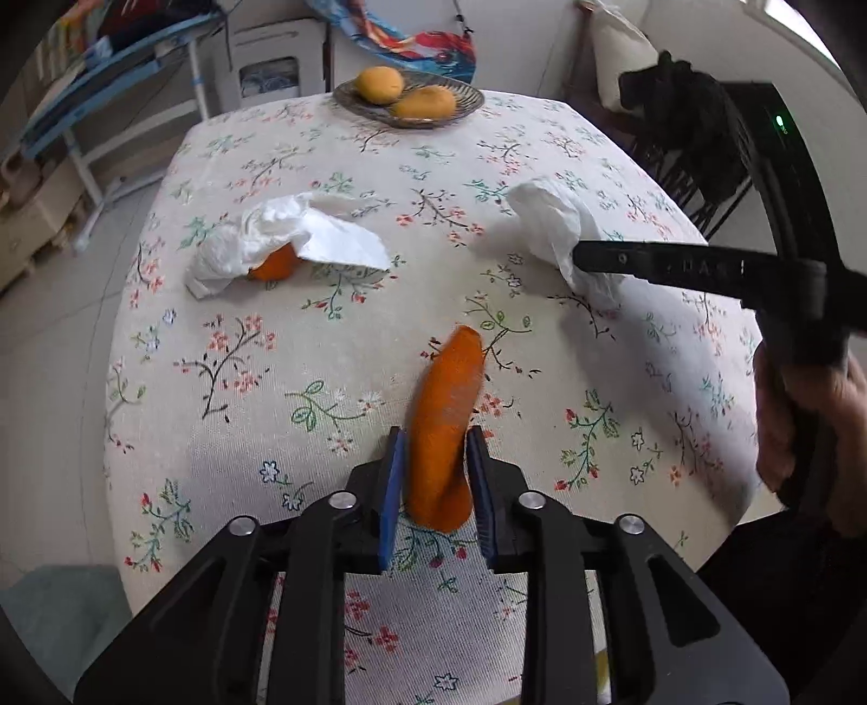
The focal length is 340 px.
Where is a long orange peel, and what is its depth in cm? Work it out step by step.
Position in the image: (447, 418)
Edges: (405, 424), (467, 430)
Size in pixels = √((467 - 405)² + (430 - 424)²) = 62 px
Actual size ≈ 2.2 cm
Depth = focal length · actual size / size in pixels = 340 · 2.2 / 62 = 12.1 cm
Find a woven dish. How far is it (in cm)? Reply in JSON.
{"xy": [468, 98], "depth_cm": 26.8}
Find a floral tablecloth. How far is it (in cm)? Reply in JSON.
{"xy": [325, 380], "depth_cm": 13.6}
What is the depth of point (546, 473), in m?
0.130
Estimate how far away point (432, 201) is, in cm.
20.0
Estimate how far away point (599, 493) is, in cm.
12.7
